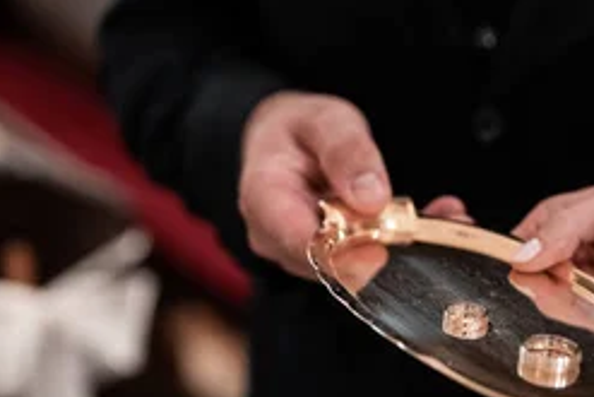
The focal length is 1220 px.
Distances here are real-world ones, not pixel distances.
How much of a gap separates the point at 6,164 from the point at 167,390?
0.63 m

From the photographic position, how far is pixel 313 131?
2.78ft

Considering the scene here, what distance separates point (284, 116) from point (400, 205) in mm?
181

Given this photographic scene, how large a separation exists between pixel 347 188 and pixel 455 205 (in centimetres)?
7

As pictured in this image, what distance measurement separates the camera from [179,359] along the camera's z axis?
2179 millimetres

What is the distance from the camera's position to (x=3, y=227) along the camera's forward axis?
167cm

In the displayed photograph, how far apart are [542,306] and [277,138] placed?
29cm

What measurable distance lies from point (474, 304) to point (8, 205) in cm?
114

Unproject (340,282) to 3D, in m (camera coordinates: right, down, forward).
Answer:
(0.02, 0.05, 0.65)

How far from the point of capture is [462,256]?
69 cm

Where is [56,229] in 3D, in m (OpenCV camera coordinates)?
(-0.32, 0.04, 1.71)

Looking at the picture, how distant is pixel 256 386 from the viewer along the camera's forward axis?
44.3 inches

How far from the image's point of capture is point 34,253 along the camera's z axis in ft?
5.57

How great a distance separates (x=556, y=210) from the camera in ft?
2.26

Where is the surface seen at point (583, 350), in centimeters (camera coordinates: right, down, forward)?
(14, 7, 59)

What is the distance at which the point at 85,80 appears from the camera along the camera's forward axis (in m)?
3.47

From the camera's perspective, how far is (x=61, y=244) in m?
1.71

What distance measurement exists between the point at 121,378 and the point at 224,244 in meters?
0.79
